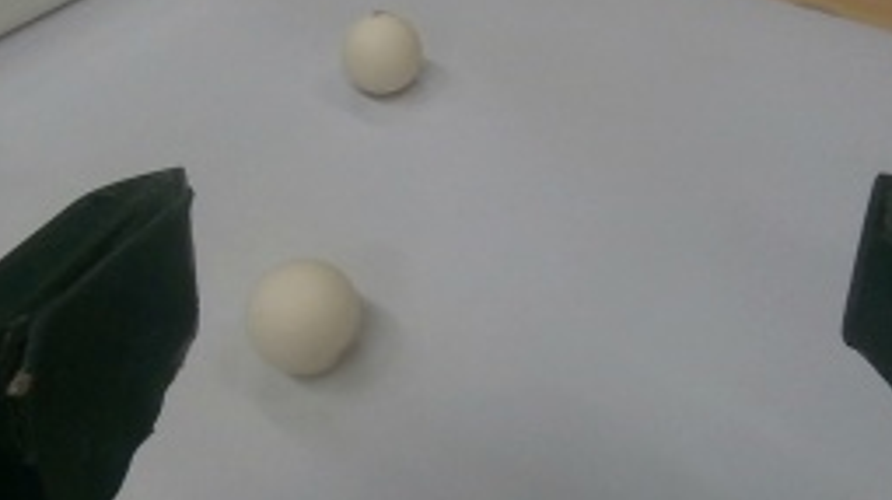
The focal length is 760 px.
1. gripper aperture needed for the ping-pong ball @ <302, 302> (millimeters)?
36
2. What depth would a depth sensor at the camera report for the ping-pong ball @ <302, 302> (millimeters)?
251
